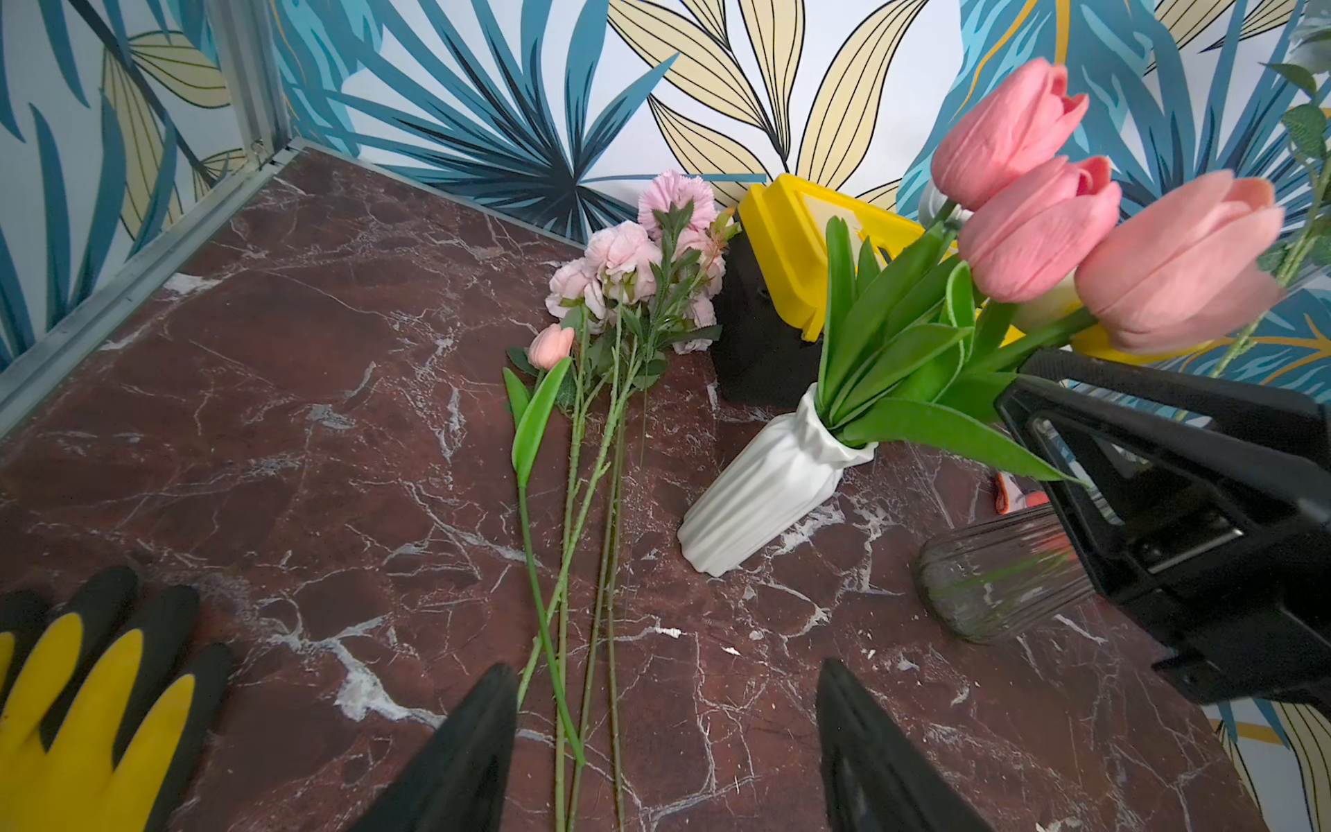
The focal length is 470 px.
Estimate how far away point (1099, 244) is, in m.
0.155
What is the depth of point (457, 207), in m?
0.526
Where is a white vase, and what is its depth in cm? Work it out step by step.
Position in the image: (783, 475)
Endpoints: (740, 454), (798, 520)
Size in pixels = √((798 − 740)² + (520 − 454)²) = 88 px
True size ≈ 5.7 cm
Depth = focal length × true size ÷ size in pixels = 470 × 5.7 ÷ 88 = 30.4 cm
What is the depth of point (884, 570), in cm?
48.1
